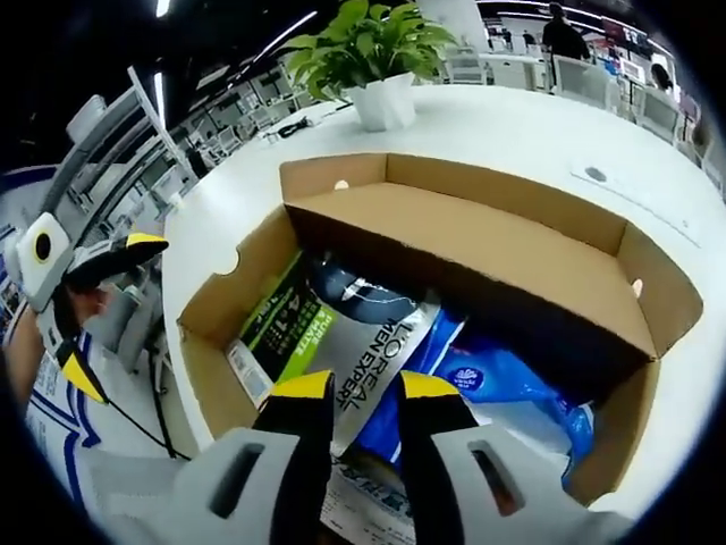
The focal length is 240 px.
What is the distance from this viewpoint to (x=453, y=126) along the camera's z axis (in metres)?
0.412

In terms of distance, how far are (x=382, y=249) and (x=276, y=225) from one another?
115mm

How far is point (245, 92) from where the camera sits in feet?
14.216

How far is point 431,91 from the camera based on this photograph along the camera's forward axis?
2.208 feet

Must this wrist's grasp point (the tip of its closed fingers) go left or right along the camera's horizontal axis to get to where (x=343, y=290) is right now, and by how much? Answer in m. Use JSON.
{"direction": "left", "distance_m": 0.027}

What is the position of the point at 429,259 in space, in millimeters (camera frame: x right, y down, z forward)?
(34, -5, 121)

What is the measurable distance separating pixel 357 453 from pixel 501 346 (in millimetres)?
100

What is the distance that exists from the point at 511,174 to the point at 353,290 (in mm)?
186

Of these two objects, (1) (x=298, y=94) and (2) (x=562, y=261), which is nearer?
(2) (x=562, y=261)

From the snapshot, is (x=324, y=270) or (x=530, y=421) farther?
(x=324, y=270)

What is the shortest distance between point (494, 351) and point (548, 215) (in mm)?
156

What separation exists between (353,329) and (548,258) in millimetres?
137

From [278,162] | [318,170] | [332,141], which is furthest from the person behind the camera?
[278,162]

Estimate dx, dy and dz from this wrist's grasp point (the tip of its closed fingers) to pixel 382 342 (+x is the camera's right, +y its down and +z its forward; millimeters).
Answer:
(0, -12, 12)

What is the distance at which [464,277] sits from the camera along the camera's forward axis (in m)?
0.111

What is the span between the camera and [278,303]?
8.22 inches

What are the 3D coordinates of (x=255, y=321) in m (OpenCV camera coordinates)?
(-0.104, 0.050, 0.210)

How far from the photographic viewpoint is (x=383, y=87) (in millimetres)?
394

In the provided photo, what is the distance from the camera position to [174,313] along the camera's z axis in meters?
0.339

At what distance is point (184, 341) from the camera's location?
0.150 meters

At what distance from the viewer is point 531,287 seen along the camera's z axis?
0.088 meters

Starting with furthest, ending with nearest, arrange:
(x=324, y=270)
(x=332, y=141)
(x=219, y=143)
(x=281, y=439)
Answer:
(x=219, y=143) → (x=332, y=141) → (x=324, y=270) → (x=281, y=439)

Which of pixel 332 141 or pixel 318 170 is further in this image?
pixel 332 141

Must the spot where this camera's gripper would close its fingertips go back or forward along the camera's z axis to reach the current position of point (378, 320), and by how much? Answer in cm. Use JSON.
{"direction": "forward", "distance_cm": 2.1}

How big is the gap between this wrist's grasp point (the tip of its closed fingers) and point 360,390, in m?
0.021

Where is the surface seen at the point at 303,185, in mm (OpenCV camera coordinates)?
(-59, -82, 220)

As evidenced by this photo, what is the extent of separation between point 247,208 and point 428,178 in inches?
15.88
